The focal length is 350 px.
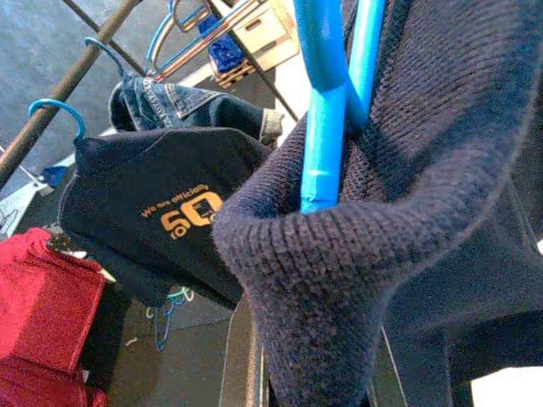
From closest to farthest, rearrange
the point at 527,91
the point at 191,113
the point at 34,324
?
the point at 527,91 < the point at 191,113 < the point at 34,324

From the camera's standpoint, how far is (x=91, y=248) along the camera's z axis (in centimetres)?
52.0

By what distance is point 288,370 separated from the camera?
0.192 ft

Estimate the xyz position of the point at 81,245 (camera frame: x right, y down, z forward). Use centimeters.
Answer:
(-28.6, 6.9, 51.8)

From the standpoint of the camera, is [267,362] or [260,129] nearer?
[267,362]

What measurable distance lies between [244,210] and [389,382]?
4.2cm

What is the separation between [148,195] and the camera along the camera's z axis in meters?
0.501

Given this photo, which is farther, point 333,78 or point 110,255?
point 110,255

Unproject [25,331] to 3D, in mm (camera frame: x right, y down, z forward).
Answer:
(-799, 431, 1118)

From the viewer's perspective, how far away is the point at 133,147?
46.1cm

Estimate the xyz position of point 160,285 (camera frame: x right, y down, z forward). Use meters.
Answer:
(-0.190, 0.146, 0.589)

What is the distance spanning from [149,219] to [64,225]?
120mm

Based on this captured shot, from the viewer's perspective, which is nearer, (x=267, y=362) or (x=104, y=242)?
(x=267, y=362)

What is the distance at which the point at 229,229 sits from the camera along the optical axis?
0.201 feet

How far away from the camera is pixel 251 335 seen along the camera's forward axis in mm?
71

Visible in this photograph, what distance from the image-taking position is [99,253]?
1.726 ft

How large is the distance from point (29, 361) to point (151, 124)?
3.399 feet

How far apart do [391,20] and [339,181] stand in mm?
43

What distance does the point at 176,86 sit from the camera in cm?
51.4

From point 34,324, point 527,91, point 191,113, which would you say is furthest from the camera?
point 34,324

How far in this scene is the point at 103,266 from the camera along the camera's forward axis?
1.772 feet

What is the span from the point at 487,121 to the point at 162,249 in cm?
55.2

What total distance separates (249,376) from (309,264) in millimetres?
27
